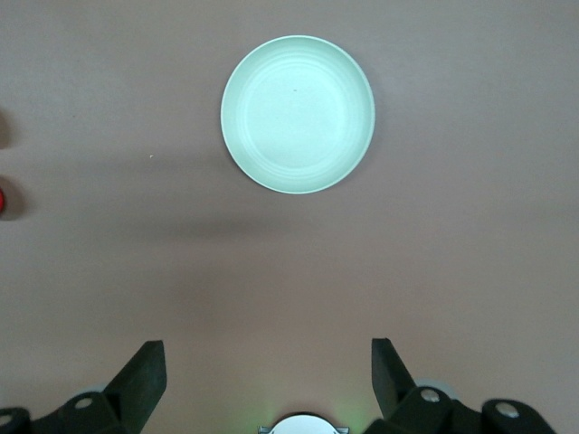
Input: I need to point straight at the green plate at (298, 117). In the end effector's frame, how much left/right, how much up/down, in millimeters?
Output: right 26 millimeters and up 170 millimeters
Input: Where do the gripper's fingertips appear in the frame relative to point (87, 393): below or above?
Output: above
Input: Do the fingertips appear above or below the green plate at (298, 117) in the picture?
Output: below
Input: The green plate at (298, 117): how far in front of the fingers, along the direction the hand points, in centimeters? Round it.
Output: 39 centimeters
